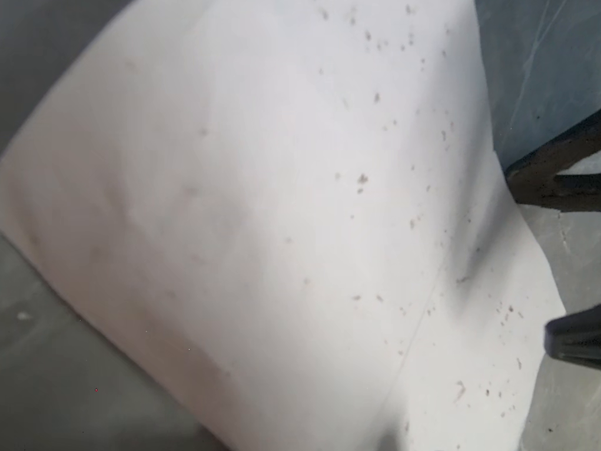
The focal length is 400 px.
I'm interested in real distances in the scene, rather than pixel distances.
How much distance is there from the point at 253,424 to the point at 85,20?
87 mm

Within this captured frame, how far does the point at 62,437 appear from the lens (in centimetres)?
8.0

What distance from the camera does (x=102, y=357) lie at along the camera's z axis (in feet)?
0.27

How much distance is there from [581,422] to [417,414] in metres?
0.11

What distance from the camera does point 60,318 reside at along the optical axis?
8.0 cm

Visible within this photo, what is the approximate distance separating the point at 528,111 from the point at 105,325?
0.498ft

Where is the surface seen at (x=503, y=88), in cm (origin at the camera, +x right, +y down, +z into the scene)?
(7.2, -4.5, 13.6)

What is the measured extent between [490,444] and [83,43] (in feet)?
0.54

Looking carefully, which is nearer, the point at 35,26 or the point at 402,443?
the point at 35,26

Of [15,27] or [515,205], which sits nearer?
[15,27]

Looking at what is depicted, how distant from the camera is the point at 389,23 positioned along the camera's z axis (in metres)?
0.09

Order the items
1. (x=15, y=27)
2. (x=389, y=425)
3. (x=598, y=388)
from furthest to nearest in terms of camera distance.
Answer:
(x=598, y=388) → (x=389, y=425) → (x=15, y=27)

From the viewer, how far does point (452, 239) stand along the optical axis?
0.12 metres

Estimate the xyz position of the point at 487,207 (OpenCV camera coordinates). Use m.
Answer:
(0.065, -0.006, 0.132)

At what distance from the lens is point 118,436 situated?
0.275 feet

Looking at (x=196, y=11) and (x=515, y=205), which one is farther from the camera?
(x=515, y=205)

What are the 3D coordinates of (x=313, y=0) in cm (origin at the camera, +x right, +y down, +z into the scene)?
(0.3, -4.1, 8.0)

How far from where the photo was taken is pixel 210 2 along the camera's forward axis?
3.17 inches

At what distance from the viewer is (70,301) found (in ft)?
0.26

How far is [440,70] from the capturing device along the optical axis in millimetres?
113

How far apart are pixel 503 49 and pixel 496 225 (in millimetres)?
58

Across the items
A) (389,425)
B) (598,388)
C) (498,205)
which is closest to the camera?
(389,425)
